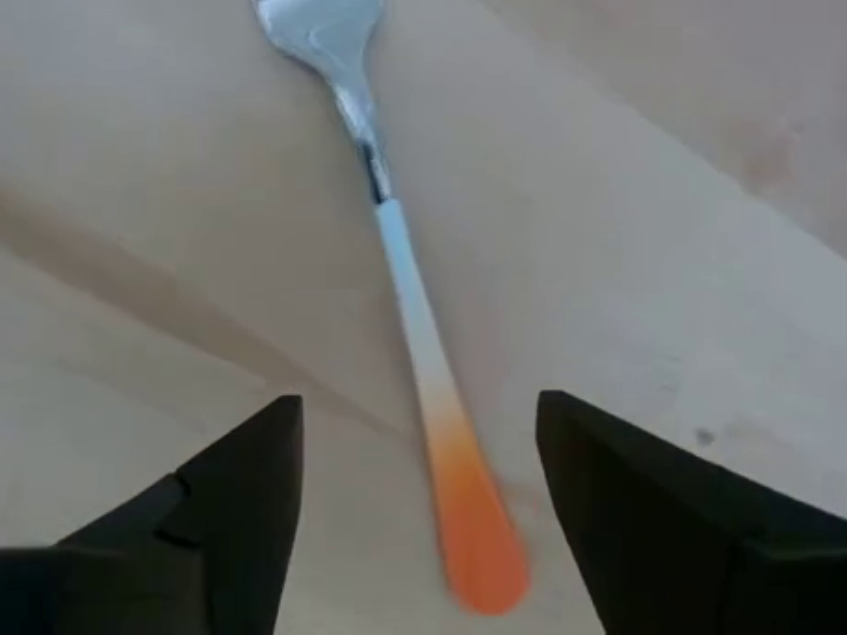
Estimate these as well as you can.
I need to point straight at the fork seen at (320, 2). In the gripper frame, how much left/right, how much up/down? 18 millimeters to the left, 72 millimeters up
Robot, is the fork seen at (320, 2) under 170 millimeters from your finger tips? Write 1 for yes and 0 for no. 1
